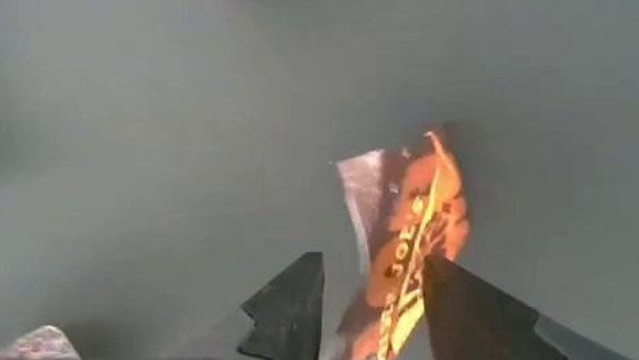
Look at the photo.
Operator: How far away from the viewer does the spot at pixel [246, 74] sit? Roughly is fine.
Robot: 21 cm
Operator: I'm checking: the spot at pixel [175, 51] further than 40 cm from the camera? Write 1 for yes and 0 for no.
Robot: 0
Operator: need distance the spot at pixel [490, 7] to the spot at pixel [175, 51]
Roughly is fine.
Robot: 14 cm
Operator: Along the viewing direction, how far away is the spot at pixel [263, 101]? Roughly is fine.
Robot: 21 cm
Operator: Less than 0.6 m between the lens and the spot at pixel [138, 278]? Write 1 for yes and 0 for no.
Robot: 1
